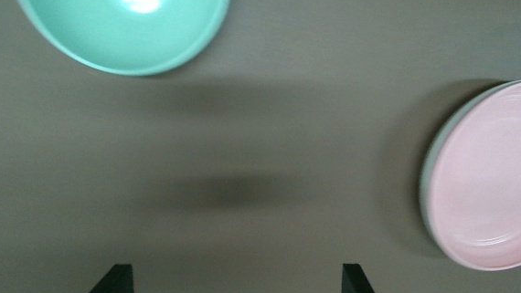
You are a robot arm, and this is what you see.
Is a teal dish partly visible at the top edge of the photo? Yes, it is.
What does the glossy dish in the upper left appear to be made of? Plastic or glazed ceramic
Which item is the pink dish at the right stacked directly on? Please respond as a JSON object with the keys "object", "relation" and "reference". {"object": "pink dish", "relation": "on", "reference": "pale grey dish"}
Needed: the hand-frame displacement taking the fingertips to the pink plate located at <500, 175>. 25.9 cm to the right, then 0.5 cm up, then 20.2 cm forward.
